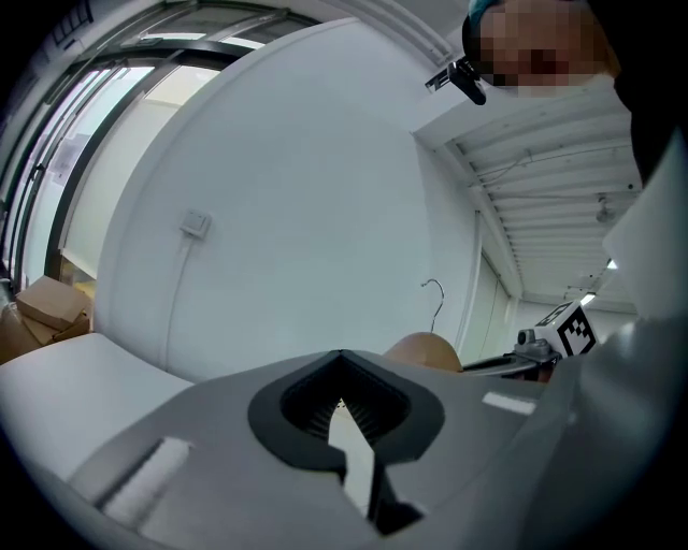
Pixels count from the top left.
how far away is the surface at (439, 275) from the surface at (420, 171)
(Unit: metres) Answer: 0.743 metres
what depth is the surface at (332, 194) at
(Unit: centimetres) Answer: 66.7 centimetres
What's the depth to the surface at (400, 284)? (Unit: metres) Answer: 0.862 metres
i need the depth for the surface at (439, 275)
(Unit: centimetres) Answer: 104.7 centimetres
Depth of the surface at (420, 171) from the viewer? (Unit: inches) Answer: 37.2 inches
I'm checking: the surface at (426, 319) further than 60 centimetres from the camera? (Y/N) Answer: Y
